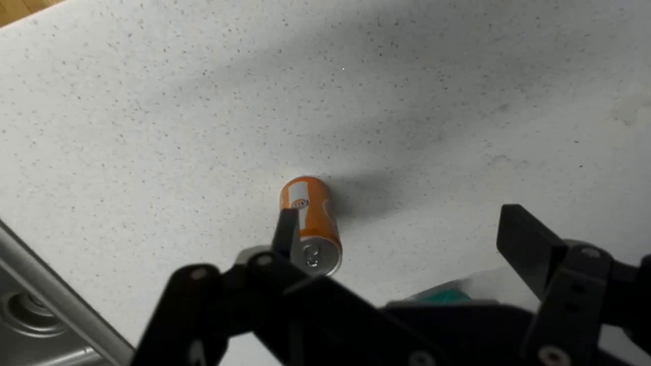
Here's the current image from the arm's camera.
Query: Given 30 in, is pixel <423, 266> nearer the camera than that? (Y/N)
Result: Y.
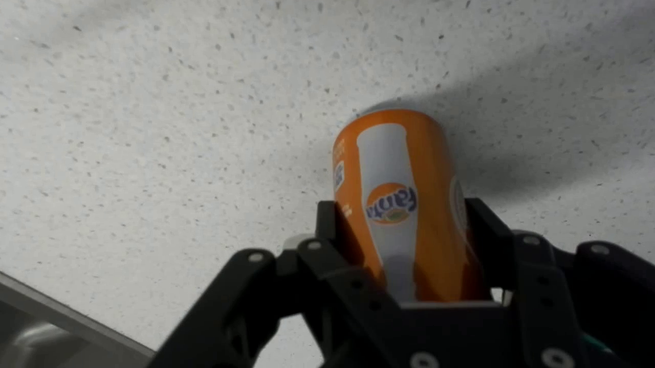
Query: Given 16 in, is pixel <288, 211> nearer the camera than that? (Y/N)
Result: Y.
